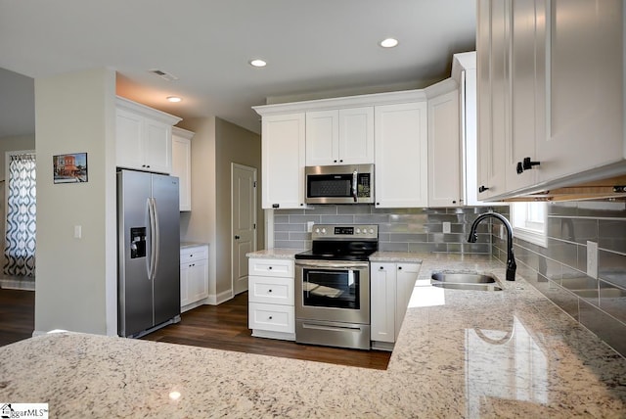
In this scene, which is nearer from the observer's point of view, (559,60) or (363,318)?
(559,60)

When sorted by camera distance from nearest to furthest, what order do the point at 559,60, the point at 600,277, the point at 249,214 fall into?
the point at 559,60 < the point at 600,277 < the point at 249,214

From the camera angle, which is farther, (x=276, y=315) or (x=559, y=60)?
(x=276, y=315)

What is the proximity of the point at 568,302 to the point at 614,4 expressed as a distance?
1.29 m

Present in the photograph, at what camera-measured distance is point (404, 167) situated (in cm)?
346

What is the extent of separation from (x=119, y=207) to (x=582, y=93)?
3.65 meters

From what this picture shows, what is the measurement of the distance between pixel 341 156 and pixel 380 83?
88 centimetres

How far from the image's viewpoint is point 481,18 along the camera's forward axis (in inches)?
54.4

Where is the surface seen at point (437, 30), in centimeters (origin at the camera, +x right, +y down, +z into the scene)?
(92, -132, 268)

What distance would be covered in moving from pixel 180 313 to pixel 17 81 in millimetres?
3140

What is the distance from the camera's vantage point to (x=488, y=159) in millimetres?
1304

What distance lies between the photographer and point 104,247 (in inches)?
129

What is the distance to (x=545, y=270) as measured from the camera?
5.49 ft

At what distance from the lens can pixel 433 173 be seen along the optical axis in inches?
131

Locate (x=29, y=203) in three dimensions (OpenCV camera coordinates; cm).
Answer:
(-485, -11, 621)

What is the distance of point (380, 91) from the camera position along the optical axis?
385cm

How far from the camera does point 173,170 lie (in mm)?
4727

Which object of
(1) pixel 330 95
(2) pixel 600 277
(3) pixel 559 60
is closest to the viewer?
(3) pixel 559 60

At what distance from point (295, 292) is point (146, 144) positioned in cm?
228

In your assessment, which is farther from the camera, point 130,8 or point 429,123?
point 429,123

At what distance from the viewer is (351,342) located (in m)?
3.27

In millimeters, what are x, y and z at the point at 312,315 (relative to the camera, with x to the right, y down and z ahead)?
(-5, 986, 3369)

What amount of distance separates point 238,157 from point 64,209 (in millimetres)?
2617
